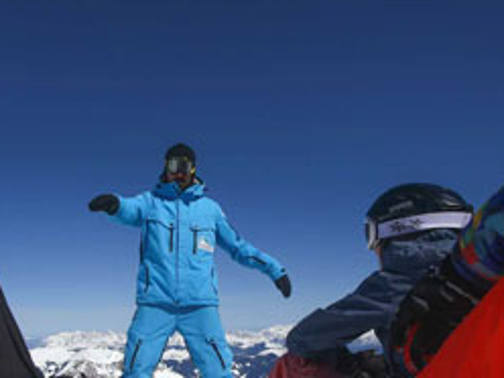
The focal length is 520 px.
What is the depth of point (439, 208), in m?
1.287
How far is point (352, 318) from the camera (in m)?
1.307
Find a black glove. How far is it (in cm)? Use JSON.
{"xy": [431, 313], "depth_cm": 81.8}
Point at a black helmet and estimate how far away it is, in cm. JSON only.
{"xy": [415, 212], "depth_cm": 131.5}
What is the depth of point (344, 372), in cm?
143.8
